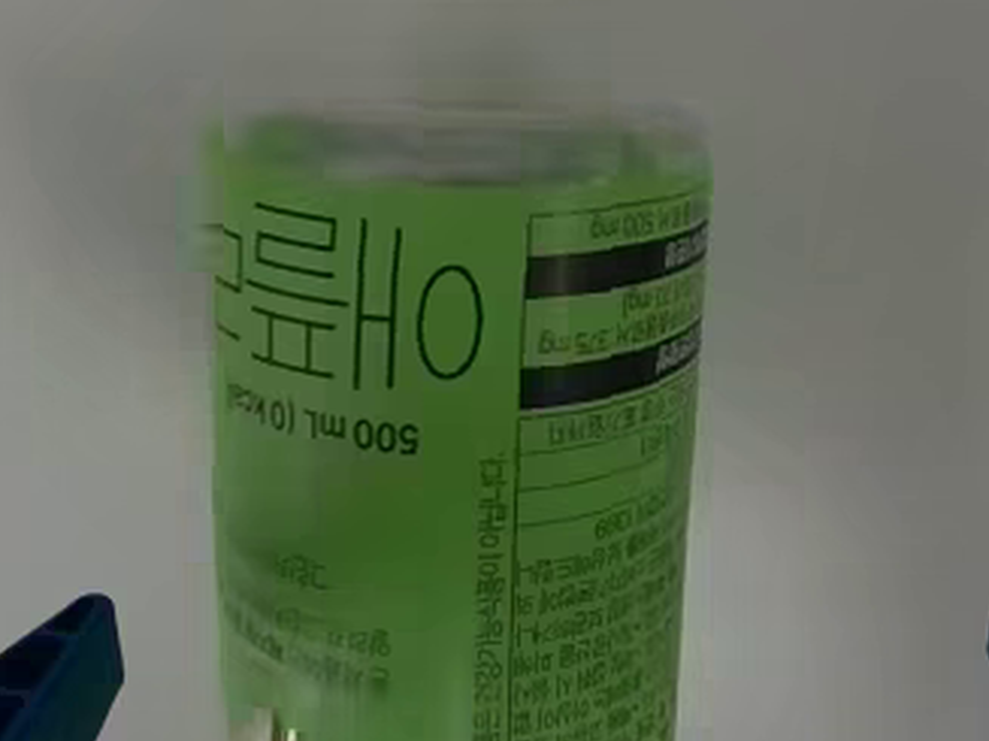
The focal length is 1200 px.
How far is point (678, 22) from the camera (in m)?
0.179
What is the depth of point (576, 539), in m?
0.134
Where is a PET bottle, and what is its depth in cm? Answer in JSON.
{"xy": [443, 666], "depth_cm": 13.3}
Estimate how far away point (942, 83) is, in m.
0.178
